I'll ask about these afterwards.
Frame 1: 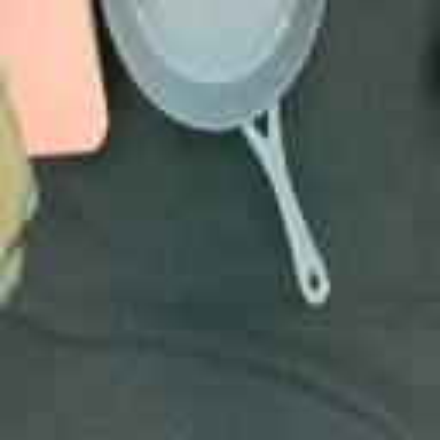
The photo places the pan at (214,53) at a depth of 0.250 metres.
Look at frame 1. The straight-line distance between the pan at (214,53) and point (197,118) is 0.039 metres.
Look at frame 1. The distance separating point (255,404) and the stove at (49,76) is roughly 0.250 metres.
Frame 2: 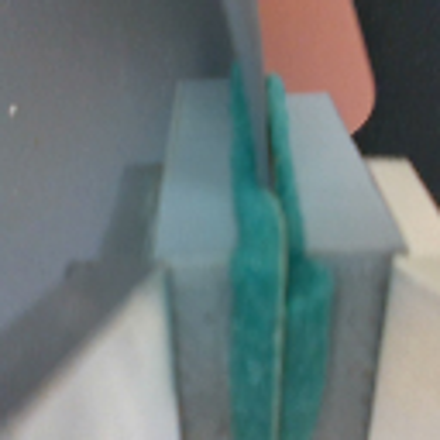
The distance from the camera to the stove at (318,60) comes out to 0.160 metres.
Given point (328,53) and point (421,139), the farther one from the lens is point (421,139).
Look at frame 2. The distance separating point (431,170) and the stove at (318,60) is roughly 0.076 metres.
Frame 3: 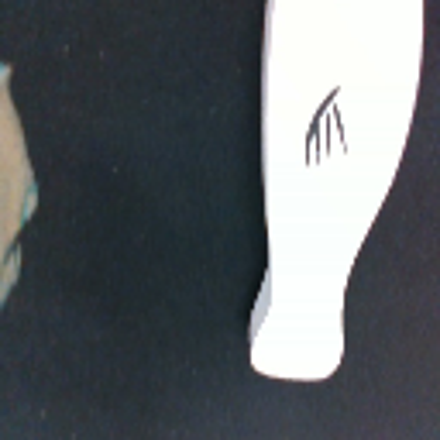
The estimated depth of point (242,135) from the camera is 0.101 metres.
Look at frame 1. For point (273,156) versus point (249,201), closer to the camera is point (273,156).
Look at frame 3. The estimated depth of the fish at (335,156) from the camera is 0.098 metres.
